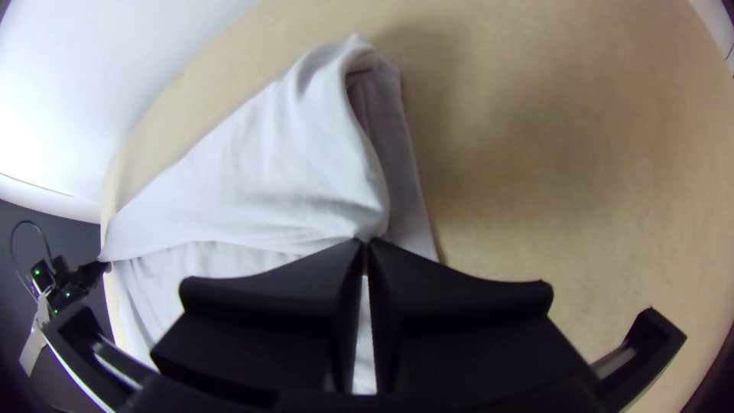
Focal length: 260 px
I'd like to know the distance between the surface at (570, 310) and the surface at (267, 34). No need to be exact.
0.30 m
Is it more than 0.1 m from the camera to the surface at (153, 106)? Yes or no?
Yes
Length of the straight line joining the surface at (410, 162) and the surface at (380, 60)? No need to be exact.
0.06 m
